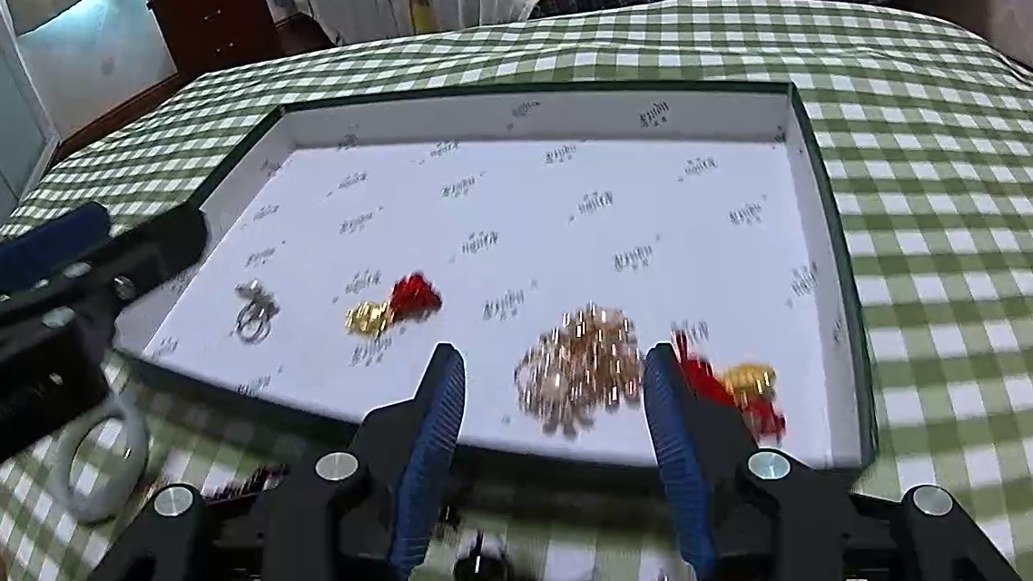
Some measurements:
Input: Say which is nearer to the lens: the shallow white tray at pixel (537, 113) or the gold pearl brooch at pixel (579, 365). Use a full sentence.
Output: Of the shallow white tray at pixel (537, 113) and the gold pearl brooch at pixel (579, 365), the camera is closer to the gold pearl brooch.
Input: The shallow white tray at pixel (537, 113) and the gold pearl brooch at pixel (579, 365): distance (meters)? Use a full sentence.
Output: A straight line from the shallow white tray at pixel (537, 113) to the gold pearl brooch at pixel (579, 365) would be 0.164 m long.
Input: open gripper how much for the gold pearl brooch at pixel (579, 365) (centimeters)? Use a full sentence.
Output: The estimated width of the gold pearl brooch at pixel (579, 365) is 4.9 cm.
